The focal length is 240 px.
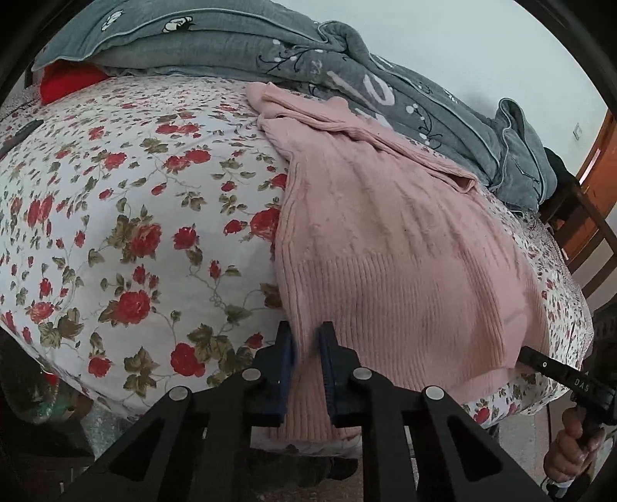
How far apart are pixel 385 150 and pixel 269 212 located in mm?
211

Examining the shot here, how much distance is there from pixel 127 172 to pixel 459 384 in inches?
10.68

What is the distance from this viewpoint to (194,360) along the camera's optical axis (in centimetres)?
10.1

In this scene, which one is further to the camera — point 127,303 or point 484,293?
point 484,293

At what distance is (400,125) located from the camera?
471 millimetres

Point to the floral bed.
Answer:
[127,216]

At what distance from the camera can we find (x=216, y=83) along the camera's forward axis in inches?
13.62

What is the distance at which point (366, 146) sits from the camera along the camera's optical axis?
23.8 cm

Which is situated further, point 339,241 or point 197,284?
point 339,241

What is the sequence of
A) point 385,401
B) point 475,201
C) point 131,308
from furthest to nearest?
point 475,201, point 131,308, point 385,401

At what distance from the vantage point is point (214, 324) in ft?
0.35

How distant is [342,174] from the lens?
174 mm

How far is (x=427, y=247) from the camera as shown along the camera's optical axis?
0.16 metres

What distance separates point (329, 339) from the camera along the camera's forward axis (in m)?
0.10

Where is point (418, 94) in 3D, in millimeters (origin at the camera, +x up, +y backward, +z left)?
(436, -422, -284)

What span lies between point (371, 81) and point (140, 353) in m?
0.61

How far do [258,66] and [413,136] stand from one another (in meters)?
0.41

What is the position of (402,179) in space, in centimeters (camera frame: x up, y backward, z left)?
(8.6, -20.2, -9.4)
